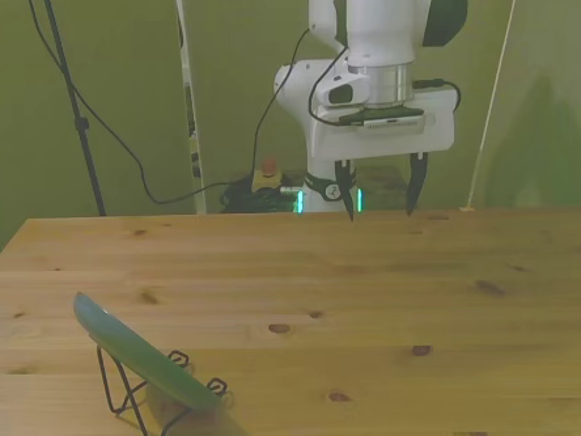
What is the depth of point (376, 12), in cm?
60.4
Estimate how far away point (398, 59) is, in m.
0.629
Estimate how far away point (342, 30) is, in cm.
67.8
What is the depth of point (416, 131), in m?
0.693
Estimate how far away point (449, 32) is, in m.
0.689
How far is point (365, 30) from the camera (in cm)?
61.9
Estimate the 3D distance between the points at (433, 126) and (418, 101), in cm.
4.2
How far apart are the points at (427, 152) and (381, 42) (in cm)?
17.2
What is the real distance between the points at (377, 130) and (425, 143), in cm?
7.0
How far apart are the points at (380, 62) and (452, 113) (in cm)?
13.0
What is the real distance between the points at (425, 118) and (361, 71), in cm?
11.5
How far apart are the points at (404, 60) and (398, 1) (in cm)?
6.8
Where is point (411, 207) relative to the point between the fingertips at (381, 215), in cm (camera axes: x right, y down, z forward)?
4.0, -1.0, -1.8
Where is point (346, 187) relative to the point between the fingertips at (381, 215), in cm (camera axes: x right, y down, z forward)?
-5.9, -3.8, -3.1
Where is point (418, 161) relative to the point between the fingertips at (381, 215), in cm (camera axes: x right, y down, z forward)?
3.9, -7.2, -5.1
